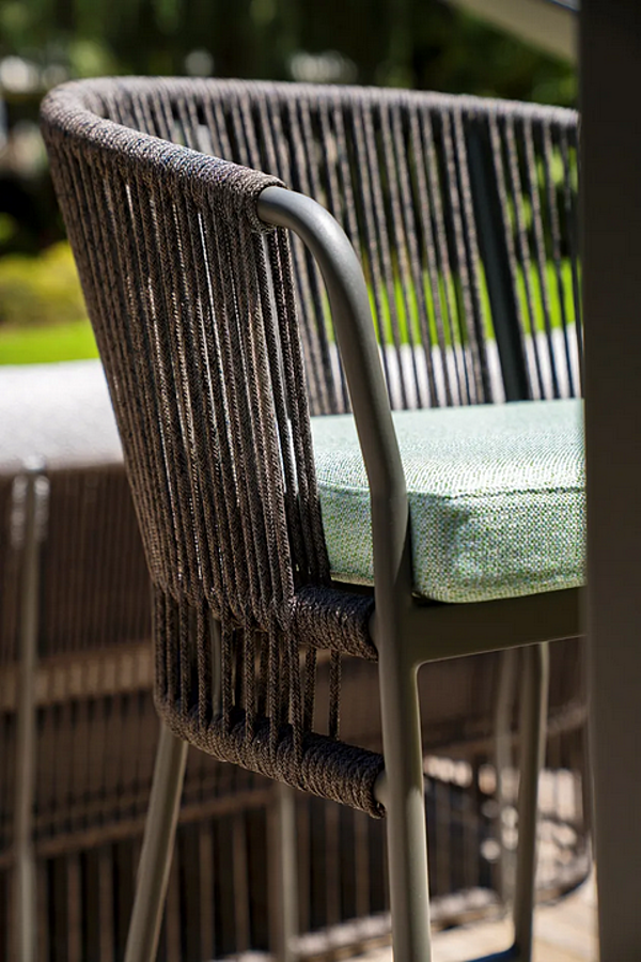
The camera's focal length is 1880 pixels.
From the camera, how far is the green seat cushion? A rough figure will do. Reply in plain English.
Around 1.3 m.

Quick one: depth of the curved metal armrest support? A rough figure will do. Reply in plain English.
Around 1.3 m.

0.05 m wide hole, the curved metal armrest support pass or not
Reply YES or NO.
YES

